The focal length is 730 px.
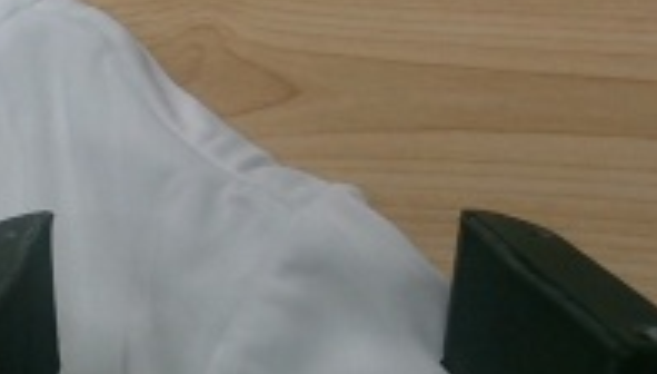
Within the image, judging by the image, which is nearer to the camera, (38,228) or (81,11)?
(38,228)

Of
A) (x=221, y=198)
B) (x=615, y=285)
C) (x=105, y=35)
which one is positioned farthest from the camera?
(x=105, y=35)

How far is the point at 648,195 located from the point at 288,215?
0.063 m

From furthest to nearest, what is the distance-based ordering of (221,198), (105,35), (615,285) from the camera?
(105,35)
(221,198)
(615,285)

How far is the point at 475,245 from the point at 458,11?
77 millimetres

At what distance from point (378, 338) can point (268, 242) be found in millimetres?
19

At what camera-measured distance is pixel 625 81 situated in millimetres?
144

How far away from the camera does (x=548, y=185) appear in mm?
131

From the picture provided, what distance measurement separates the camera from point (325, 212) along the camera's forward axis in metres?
0.104

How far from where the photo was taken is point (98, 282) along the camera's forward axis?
10.0cm

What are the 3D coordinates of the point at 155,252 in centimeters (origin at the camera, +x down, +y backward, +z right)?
(0.9, -10.2, -2.5)

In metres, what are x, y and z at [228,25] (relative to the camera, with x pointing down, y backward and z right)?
(-0.034, -0.152, -0.021)

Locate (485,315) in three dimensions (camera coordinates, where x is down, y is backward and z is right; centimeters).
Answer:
(1.5, -8.8, 1.8)

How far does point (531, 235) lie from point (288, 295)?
30 millimetres

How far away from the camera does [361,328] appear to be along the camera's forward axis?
0.096 m

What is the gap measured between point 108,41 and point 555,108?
83 millimetres

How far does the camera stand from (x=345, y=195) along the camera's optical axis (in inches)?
4.63

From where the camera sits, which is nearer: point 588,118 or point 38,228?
point 38,228

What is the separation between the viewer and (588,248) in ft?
0.407

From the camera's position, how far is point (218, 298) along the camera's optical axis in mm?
95

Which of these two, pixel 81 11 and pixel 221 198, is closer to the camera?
pixel 221 198

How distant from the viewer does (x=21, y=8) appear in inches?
5.68
